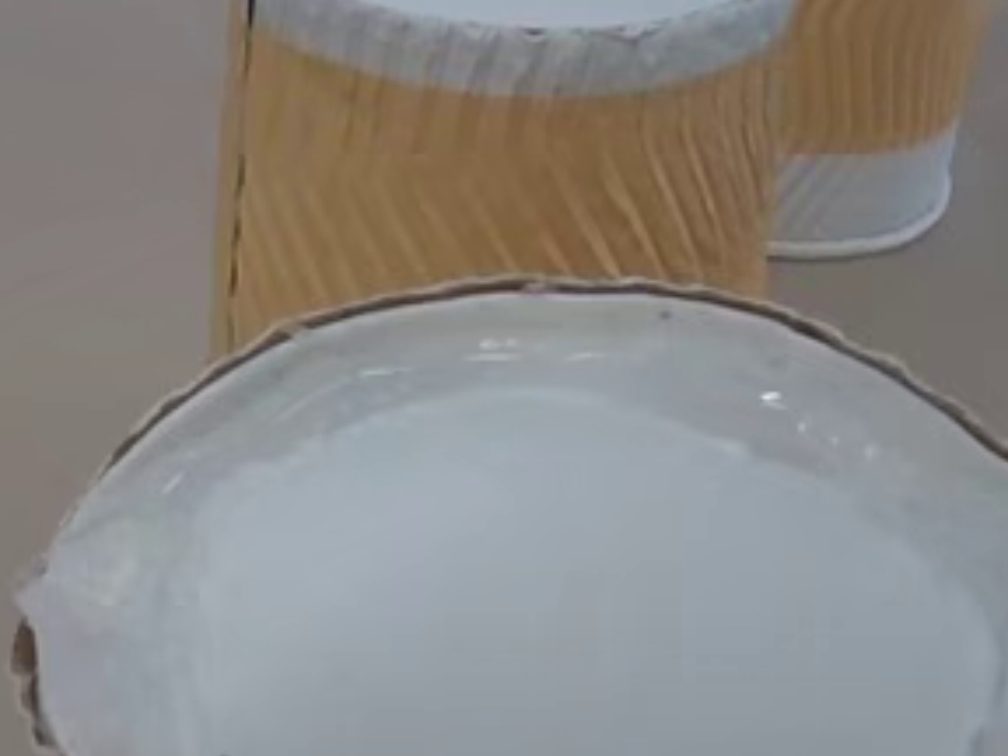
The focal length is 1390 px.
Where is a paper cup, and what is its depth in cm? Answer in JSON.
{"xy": [505, 43], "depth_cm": 11.0}
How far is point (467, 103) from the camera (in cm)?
11.3
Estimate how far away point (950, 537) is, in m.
0.072
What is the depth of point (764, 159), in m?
0.133
